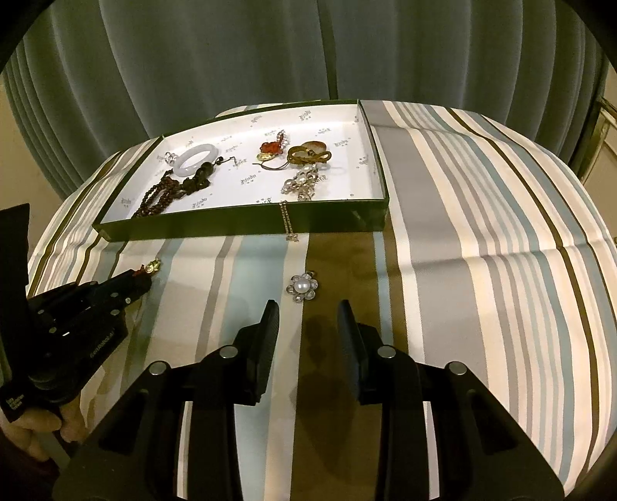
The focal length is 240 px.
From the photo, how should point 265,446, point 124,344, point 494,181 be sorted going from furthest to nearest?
point 494,181 → point 124,344 → point 265,446

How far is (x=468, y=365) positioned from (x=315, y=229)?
5.90 inches

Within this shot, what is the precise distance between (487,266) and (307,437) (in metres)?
0.174

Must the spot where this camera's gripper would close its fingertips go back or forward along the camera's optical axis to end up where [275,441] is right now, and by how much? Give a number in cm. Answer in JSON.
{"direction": "back", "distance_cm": 2.5}

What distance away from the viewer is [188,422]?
11.1cm

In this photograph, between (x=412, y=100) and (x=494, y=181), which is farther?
(x=412, y=100)

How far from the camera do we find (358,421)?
10.7 centimetres

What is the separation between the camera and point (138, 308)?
167mm

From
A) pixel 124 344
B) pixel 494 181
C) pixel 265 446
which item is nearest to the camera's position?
pixel 265 446

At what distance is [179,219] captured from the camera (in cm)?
18.2

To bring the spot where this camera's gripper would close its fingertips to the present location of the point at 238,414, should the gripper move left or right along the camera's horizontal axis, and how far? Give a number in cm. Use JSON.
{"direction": "left", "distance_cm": 4.5}

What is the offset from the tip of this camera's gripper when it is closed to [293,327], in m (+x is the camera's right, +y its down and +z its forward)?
(-0.012, 0.014, 0.018)

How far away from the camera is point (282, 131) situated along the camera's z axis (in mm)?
281

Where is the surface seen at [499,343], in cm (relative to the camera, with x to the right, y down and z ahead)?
(13.0, 6.5, 11.4)

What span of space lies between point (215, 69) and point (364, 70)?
420mm

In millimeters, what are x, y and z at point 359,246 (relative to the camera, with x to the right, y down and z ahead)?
(37, -2, 176)

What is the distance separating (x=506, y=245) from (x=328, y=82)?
24.27 inches

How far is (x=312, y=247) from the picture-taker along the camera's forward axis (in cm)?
18.1

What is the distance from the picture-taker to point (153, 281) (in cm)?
18.2

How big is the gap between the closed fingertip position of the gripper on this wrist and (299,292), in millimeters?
30

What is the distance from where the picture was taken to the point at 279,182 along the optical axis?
0.765ft

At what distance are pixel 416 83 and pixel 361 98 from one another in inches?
7.67

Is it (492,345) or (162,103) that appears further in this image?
(162,103)

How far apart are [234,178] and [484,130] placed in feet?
1.434

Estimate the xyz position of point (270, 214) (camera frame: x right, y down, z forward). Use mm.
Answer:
(-30, -26, 173)

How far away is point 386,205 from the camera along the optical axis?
0.157 m

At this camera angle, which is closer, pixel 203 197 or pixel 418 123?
pixel 203 197
